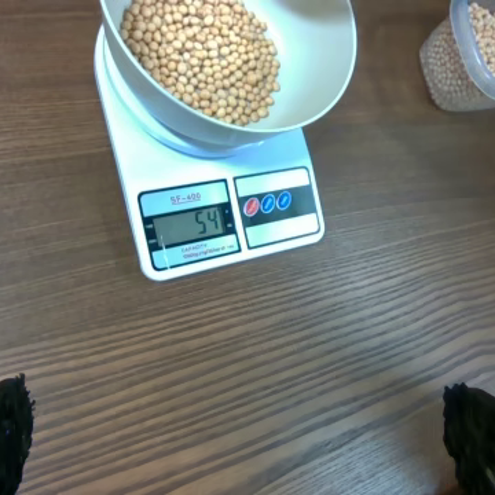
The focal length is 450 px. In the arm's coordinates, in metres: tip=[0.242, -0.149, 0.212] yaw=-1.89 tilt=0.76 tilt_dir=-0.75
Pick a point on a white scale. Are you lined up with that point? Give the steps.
White scale: at (224, 211)
Where the gripper would land if lowered vertically: (123, 364)
Offset right in the picture ≈ 0.063 m
Offset up in the picture ≈ 0.109 m
Picture right, in the arm's axes = (cos(yaw), sin(yaw)) = (cos(-1.89), sin(-1.89)) = (-0.314, -0.949)
Picture up, in the arm's axes = (-sin(yaw), cos(yaw)) = (0.949, -0.314)
Move = offset right × picture right + offset up × picture up = 0.063 × (-0.314, -0.949) + 0.109 × (0.949, -0.314) = (0.084, -0.094) m
Goal = tip + move = (0.242, -0.149) + (0.084, -0.094) = (0.326, -0.243) m
Length of the move = √(0.084² + (-0.094)²) = 0.126 m
Lined up (within 0.02 m)? 0.126 ≥ 0.02, so no
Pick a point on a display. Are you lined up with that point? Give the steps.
Display: at (190, 226)
Where the gripper would land if lowered vertically: (123, 364)
Offset right in the picture ≈ 0.037 m
Offset up in the picture ≈ 0.095 m
Picture right, in the arm's axes = (cos(yaw), sin(yaw)) = (cos(-1.89), sin(-1.89)) = (-0.314, -0.949)
Picture up, in the arm's axes = (-sin(yaw), cos(yaw)) = (0.949, -0.314)
Move = offset right × picture right + offset up × picture up = 0.037 × (-0.314, -0.949) + 0.095 × (0.949, -0.314) = (0.079, -0.065) m
Goal = tip + move = (0.242, -0.149) + (0.079, -0.065) = (0.321, -0.214) m
Length of the move = √(0.079² + (-0.065)²) = 0.102 m
Lined up (within 0.02 m)? 0.102 ≥ 0.02, so no
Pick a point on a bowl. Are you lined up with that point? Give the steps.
Bowl: at (312, 32)
Where the gripper would land if lowered vertically: (123, 364)
Offset right in the picture ≈ 0.108 m
Offset up in the picture ≈ 0.235 m
Picture right, in the arm's axes = (cos(yaw), sin(yaw)) = (cos(-1.89), sin(-1.89)) = (-0.314, -0.949)
Picture up, in the arm's axes = (-sin(yaw), cos(yaw)) = (0.949, -0.314)
Move = offset right × picture right + offset up × picture up = 0.108 × (-0.314, -0.949) + 0.235 × (0.949, -0.314) = (0.189, -0.176) m
Goal = tip + move = (0.242, -0.149) + (0.189, -0.176) = (0.431, -0.325) m
Length of the move = √(0.189² + (-0.176)²) = 0.258 m
Lined up (within 0.02 m)? 0.258 ≥ 0.02, so no
